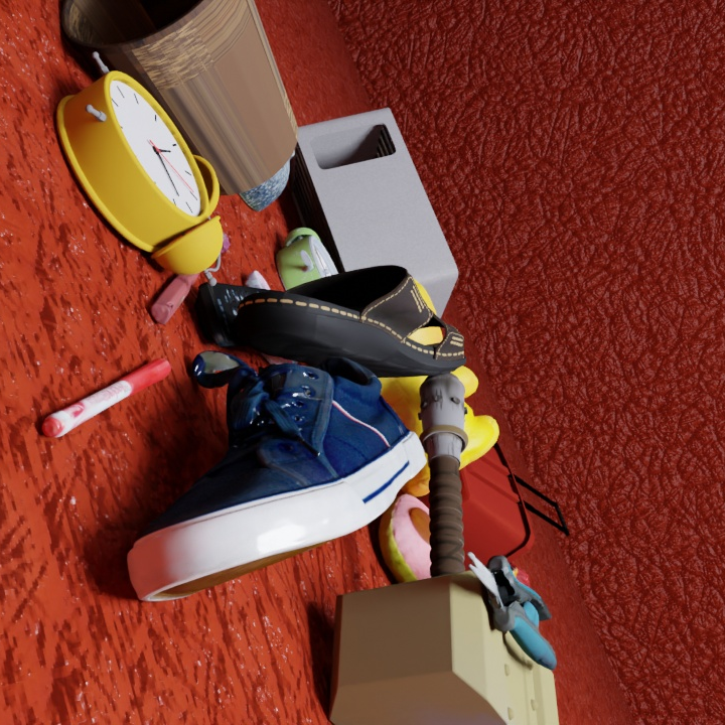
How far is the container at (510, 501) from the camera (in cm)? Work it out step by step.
Opposite edges: (499, 444), (499, 554)
True size across the view ≈ 11.7 cm
Apparent size = 554 − 444 = 110 px
Focal length ≈ 920 px
Depth = focal length × true size ÷ apparent size = 920 × 11.7 ÷ 110 = 97.9 cm
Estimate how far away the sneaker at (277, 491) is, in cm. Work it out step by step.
Opposite edges: (138, 597), (374, 375)
True size across the view ≈ 18.0 cm
Apparent size = √((374 − 138)² + (597 − 375)²) = 324 px
Depth = focal length × true size ÷ apparent size = 920 × 18.0 ÷ 324 = 51.1 cm
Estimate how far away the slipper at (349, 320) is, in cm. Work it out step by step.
Opposite edges: (235, 332), (461, 333)
True size across the view ≈ 17.4 cm
Apparent size = √((461 − 235)² + (333 − 332)²) = 226 px
Depth = focal length × true size ÷ apparent size = 920 × 17.4 ÷ 226 = 70.8 cm
